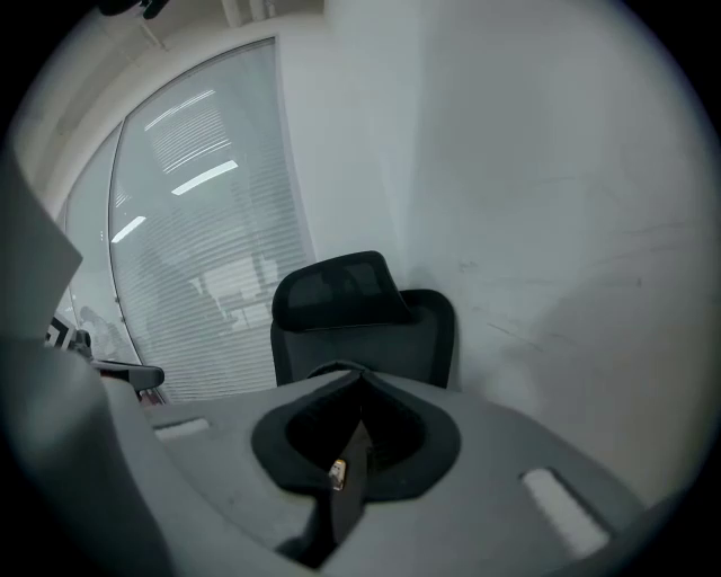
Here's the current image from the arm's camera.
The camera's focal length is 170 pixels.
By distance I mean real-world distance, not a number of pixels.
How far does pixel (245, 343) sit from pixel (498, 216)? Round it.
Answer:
I get 79 centimetres.
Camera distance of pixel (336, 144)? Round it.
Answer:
I'd estimate 46 centimetres.
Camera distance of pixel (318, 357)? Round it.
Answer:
Pixel (318, 357) sits about 42 centimetres away.
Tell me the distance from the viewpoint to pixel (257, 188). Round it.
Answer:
It's about 49 centimetres away.
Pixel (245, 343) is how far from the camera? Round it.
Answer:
It's 55 centimetres away.
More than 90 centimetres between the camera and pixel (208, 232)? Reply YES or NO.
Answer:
NO
